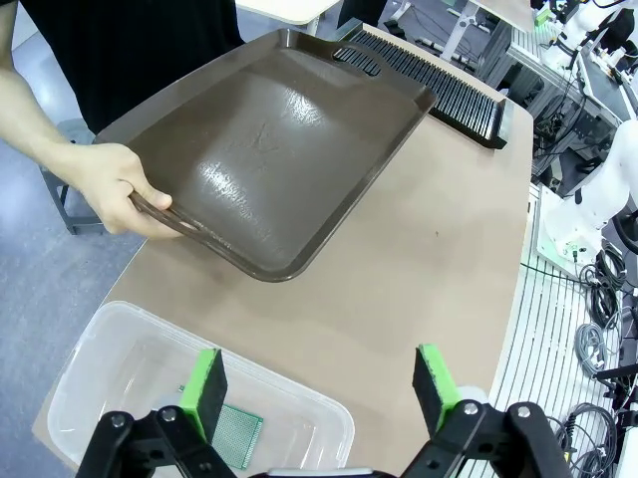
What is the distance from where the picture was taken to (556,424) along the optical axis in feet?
2.042

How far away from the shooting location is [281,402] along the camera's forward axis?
0.444 meters

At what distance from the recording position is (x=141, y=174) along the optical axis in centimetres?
34.9

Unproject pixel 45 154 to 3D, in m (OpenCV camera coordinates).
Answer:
(-0.321, -0.104, 0.325)

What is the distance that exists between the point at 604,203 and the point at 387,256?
594mm

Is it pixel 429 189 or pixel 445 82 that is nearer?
pixel 429 189

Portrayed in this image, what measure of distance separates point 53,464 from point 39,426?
1027 mm

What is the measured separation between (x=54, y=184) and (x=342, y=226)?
3.745ft

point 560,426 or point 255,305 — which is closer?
point 255,305

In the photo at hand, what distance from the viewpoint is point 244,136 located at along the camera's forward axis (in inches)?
17.61

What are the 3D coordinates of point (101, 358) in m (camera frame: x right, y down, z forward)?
(-0.276, 0.147, 0.381)

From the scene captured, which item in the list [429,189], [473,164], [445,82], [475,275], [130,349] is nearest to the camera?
[130,349]

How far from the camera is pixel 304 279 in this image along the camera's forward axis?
0.531 m

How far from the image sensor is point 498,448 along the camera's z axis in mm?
87

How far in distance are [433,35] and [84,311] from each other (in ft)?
10.374

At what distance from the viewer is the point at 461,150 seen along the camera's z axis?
2.373ft

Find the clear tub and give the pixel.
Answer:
[91,377]

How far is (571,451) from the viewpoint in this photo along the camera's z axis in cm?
56.4
